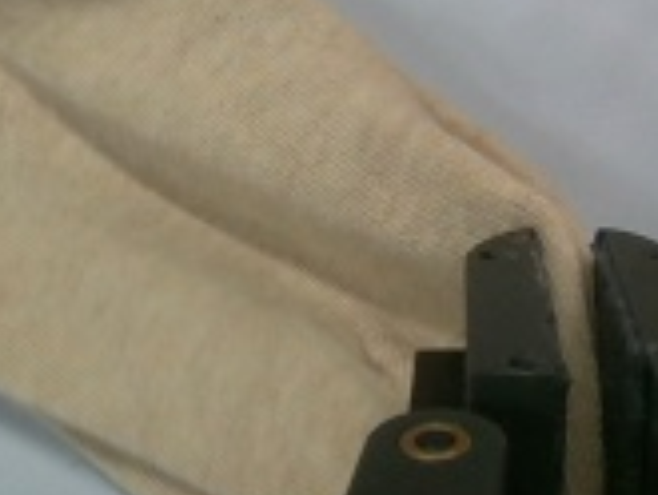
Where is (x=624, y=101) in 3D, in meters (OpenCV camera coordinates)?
(0.048, -0.024, 0.136)

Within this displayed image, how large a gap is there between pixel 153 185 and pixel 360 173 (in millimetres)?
39

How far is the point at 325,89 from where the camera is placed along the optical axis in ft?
0.351

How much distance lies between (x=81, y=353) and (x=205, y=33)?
0.151 feet

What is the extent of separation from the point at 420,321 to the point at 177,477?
3.5 centimetres

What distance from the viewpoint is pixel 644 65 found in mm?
138

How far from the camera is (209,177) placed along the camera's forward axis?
0.382 ft

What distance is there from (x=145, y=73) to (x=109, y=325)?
1.35 inches

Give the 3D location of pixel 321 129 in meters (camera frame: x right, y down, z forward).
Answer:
(-0.001, -0.014, 0.104)

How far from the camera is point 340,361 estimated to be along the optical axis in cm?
10.5

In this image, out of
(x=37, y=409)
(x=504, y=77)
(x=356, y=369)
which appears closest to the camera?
(x=356, y=369)

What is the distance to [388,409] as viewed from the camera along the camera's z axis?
100 mm

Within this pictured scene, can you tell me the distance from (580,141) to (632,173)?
0.010 m

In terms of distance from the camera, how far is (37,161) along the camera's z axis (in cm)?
14.0

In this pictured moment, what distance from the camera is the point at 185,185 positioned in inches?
4.81

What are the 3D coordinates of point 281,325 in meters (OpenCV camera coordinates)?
(-0.005, 0.010, 0.112)

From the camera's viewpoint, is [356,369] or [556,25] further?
[556,25]

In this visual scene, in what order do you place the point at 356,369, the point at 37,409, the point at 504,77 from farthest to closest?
the point at 504,77
the point at 37,409
the point at 356,369

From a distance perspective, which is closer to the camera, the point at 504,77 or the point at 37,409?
the point at 37,409

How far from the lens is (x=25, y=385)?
0.126 metres

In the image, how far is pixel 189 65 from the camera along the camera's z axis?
0.120 meters

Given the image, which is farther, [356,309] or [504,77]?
[504,77]

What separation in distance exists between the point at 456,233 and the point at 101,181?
0.059m
